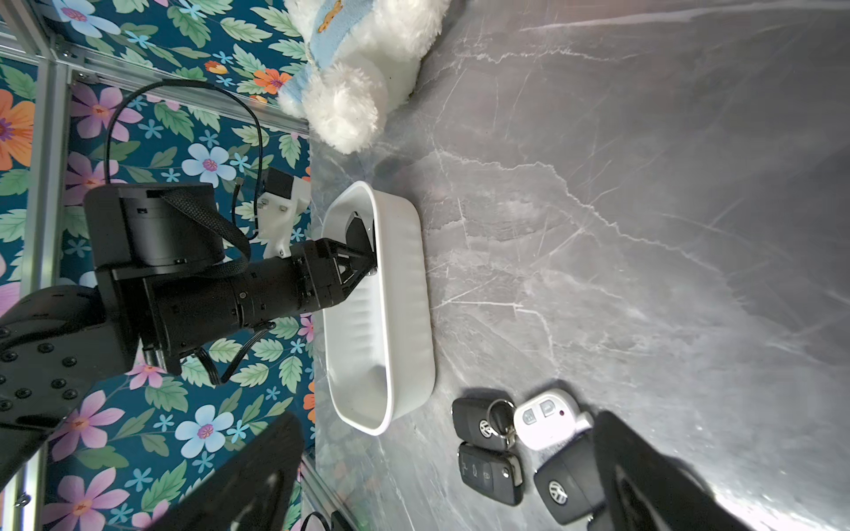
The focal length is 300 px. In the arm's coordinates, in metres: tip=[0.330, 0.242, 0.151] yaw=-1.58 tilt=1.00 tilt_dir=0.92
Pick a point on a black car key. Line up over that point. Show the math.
Black car key: pixel (491, 472)
Where the gripper would land: (617, 359)
Error right in the picture ≈ -0.089 m
Error up in the picture ≈ -0.099 m
Picture right, in the arm's axes = (cos(yaw), sin(yaw)) = (cos(-1.58), sin(-1.58)) = (-0.009, -1.000)
Picture up, in the arm's axes = (-sin(yaw), cos(yaw)) = (1.000, -0.009)
Move = error right × picture right + error up × picture up = -0.089 × (-0.009, -1.000) + (-0.099) × (1.000, -0.009) = (-0.098, 0.090) m
New position = tip + move = (0.330, 0.242) + (-0.098, 0.090) = (0.232, 0.332) m
Distance to move = √((-0.098)² + 0.090²) = 0.133 m
Already lined up (within 0.02 m)? 0.133 ≥ 0.02, so no
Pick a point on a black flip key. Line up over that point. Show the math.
Black flip key: pixel (568, 482)
Where the gripper would land: (617, 359)
Error right in the picture ≈ -0.026 m
Error up in the picture ≈ -0.076 m
Picture right, in the arm's axes = (cos(yaw), sin(yaw)) = (cos(-1.58), sin(-1.58)) = (-0.009, -1.000)
Picture up, in the arm's axes = (-sin(yaw), cos(yaw)) = (1.000, -0.009)
Move = error right × picture right + error up × picture up = -0.026 × (-0.009, -1.000) + (-0.076) × (1.000, -0.009) = (-0.076, 0.027) m
New position = tip + move = (0.330, 0.242) + (-0.076, 0.027) = (0.254, 0.269) m
Distance to move = √((-0.076)² + 0.027²) = 0.081 m
Already lined up (within 0.02 m)? 0.081 ≥ 0.02, so no
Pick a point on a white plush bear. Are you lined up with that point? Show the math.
White plush bear: pixel (370, 39)
Where the gripper would land: (617, 359)
Error right in the picture ≈ -0.181 m
Error up in the picture ≈ 0.264 m
Picture right, in the arm's axes = (cos(yaw), sin(yaw)) = (cos(-1.58), sin(-1.58)) = (-0.009, -1.000)
Picture up, in the arm's axes = (-sin(yaw), cos(yaw)) = (1.000, -0.009)
Move = error right × picture right + error up × picture up = -0.181 × (-0.009, -1.000) + 0.264 × (1.000, -0.009) = (0.266, 0.179) m
New position = tip + move = (0.330, 0.242) + (0.266, 0.179) = (0.596, 0.421) m
Distance to move = √(0.266² + 0.179²) = 0.321 m
Lined up (within 0.02 m)? 0.321 ≥ 0.02, so no
